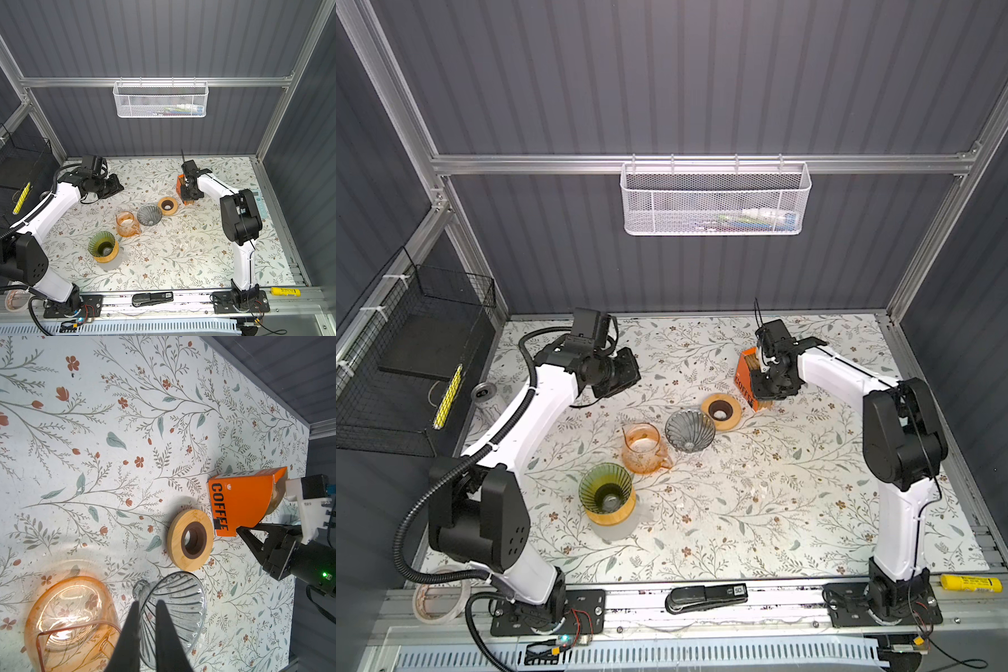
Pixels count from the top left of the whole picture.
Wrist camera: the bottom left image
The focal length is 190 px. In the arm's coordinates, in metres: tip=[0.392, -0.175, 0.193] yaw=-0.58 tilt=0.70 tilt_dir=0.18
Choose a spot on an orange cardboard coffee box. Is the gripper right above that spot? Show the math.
Orange cardboard coffee box: at (241, 499)
Going straight down, the gripper lands at: (73, 546)
Gap right in the picture: about 0.262 m
Gap up in the picture: about 0.058 m
Picture right, in the arm's axes = (cos(yaw), sin(yaw)) = (cos(-0.58), sin(-0.58)) = (0.836, -0.548)
Picture up, in the arm's axes = (-sin(yaw), cos(yaw)) = (0.548, 0.836)
Move = gap right * picture right + gap up * picture up = 0.262 * (0.836, -0.548) + 0.058 * (0.548, 0.836) = (0.251, -0.095) m
New position = tip + move = (0.392, -0.175) + (0.251, -0.095) = (0.643, -0.270) m
Length of the move = sqrt(0.251^2 + (-0.095)^2) = 0.268 m
Lined up (within 0.02 m)? 0.268 >= 0.02, so no
